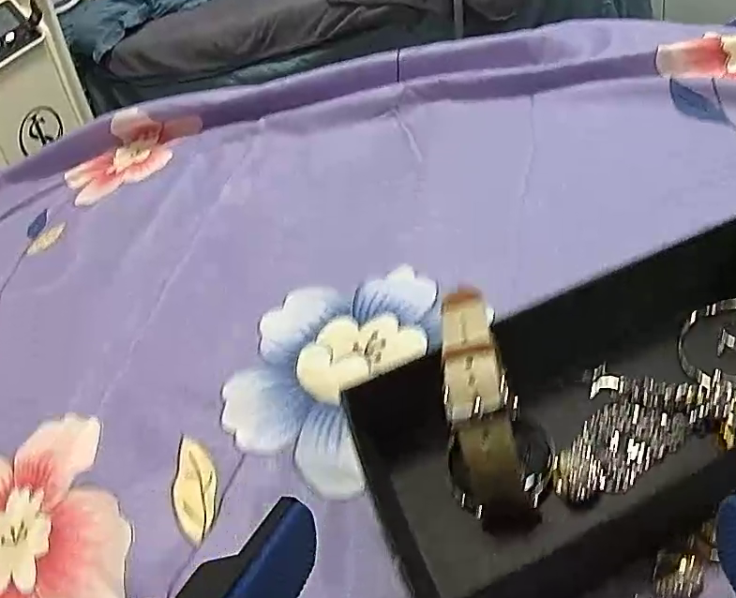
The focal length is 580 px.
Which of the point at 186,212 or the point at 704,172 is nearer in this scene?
the point at 704,172

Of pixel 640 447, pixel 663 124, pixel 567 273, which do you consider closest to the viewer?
pixel 640 447

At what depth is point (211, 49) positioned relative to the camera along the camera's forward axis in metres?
1.219

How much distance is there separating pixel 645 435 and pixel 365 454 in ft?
0.338

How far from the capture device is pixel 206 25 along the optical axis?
125.0 cm

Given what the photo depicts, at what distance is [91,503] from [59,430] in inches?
2.68

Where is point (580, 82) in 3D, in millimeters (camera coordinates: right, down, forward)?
(163, -180, 420)

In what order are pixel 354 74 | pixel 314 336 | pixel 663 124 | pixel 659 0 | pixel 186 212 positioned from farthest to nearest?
1. pixel 659 0
2. pixel 354 74
3. pixel 186 212
4. pixel 663 124
5. pixel 314 336

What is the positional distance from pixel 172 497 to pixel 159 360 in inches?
3.90

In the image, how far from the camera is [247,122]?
54.1cm

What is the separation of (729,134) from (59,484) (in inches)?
18.02

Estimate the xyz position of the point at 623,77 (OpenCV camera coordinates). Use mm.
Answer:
(194, -183, 405)

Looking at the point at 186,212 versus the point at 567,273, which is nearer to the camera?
the point at 567,273

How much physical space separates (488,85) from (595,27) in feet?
0.475

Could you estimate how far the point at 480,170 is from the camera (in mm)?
374

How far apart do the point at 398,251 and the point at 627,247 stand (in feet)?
0.424

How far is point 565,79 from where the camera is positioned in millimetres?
425

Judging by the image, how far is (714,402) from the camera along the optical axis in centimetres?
18.2

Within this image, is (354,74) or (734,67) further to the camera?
(354,74)

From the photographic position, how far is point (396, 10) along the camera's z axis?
2.848 feet

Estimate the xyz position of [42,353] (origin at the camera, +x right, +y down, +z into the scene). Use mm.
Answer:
(-234, 32, 359)

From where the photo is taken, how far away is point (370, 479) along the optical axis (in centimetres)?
17.4

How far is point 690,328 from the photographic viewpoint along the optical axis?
221 millimetres
